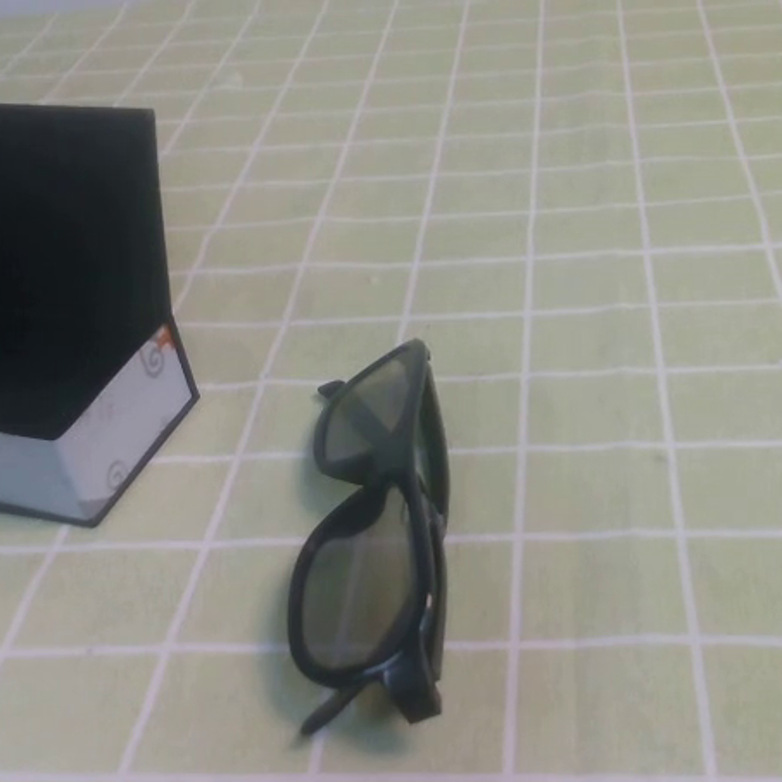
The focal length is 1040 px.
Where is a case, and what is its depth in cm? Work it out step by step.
Position in the image: (59, 294)
Edge pixels: (72, 107), (72, 522)
Size in the image = 522 − 107 = 415 px
Physical size ≈ 13.2 cm
Depth = focal length × physical size ÷ size in the image = 1040 × 13.2 ÷ 415 = 33.1 cm
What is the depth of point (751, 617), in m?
0.287
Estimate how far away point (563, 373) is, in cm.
37.2
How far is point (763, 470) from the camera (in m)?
0.327
